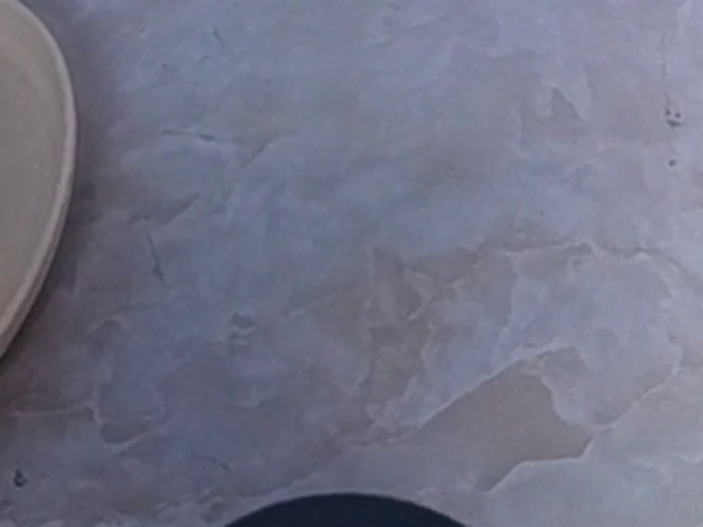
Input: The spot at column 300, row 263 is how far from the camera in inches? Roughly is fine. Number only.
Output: 9
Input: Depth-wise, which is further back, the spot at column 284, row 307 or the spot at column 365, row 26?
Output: spot at column 365, row 26
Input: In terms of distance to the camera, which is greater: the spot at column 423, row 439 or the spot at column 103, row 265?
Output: spot at column 103, row 265
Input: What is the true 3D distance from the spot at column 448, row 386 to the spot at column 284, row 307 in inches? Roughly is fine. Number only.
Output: 2
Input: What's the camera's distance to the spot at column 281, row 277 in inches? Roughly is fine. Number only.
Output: 9
